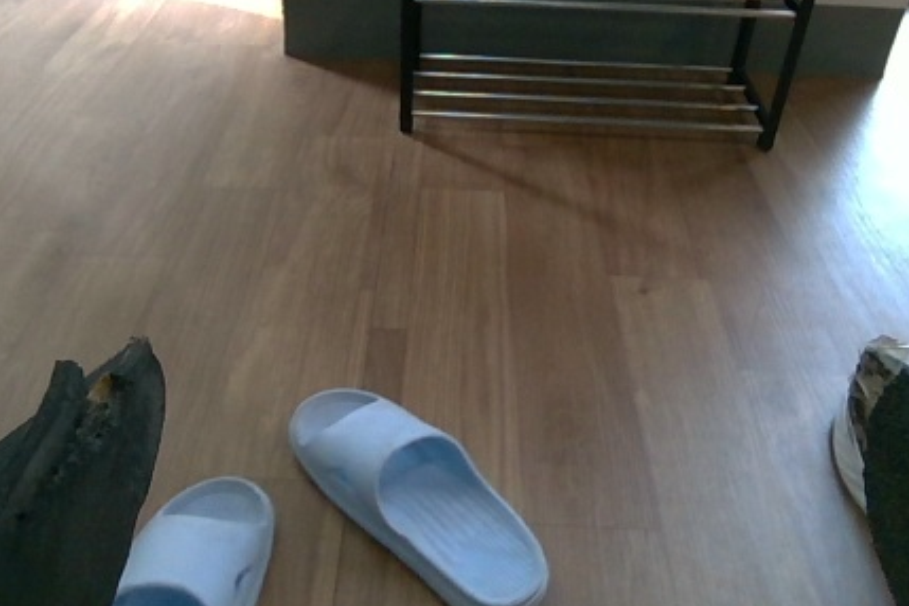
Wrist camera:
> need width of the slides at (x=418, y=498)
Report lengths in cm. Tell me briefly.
Around 9.1cm, I'd say.
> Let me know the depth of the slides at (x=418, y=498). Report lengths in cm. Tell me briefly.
Roughly 63.7cm.
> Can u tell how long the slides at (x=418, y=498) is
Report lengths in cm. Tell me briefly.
24.4cm or so.
